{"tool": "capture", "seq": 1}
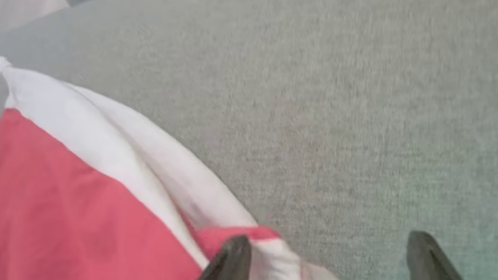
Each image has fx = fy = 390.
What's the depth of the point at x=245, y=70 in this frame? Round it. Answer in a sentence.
The point at x=245, y=70 lies at roughly 21 centimeters from the camera.
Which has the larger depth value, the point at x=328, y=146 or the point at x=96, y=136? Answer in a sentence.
Between the point at x=328, y=146 and the point at x=96, y=136, the more distant from the lens is the point at x=96, y=136.
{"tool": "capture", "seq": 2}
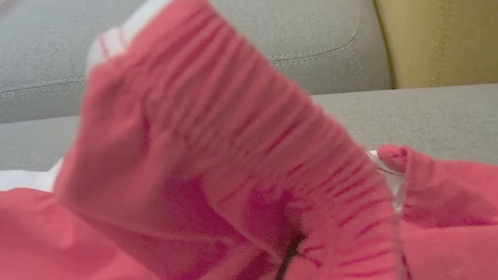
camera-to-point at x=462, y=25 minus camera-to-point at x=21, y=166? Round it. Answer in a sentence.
The distance from the camera to the point at x=462, y=25 exceeds that to the point at x=21, y=166 by 6 centimeters.
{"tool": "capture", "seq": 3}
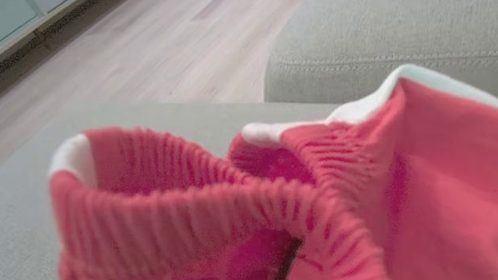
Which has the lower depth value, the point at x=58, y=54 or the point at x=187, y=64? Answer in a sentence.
From the camera's viewpoint, the closer of the point at x=58, y=54 and the point at x=187, y=64 is the point at x=187, y=64.
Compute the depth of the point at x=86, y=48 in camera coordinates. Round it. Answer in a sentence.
The point at x=86, y=48 sits 215 centimeters from the camera.
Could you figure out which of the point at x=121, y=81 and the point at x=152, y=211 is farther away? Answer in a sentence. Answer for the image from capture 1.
Looking at the point at x=121, y=81 and the point at x=152, y=211, the one further back is the point at x=121, y=81.
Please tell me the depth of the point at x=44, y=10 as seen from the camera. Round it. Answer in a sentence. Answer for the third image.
The estimated depth of the point at x=44, y=10 from the camera is 219 centimeters.
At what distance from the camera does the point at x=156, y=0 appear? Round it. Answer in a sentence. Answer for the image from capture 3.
Along the camera's viewing axis, the point at x=156, y=0 is 233 centimeters out.
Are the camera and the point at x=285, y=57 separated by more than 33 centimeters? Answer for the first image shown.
No
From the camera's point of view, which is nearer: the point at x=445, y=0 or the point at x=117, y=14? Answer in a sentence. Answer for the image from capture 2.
Out of the point at x=445, y=0 and the point at x=117, y=14, closest to the camera is the point at x=445, y=0.
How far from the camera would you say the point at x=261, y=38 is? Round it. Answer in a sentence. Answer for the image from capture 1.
The point at x=261, y=38 has a depth from the camera of 22 centimeters.
